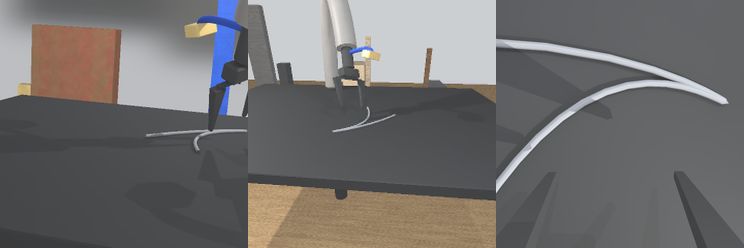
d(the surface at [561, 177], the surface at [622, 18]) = 16 centimetres.
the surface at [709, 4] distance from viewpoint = 23 centimetres.
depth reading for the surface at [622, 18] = 21 centimetres.
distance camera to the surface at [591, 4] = 20 centimetres.
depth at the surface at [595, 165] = 21 centimetres.
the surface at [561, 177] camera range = 20 centimetres.
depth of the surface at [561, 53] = 19 centimetres.
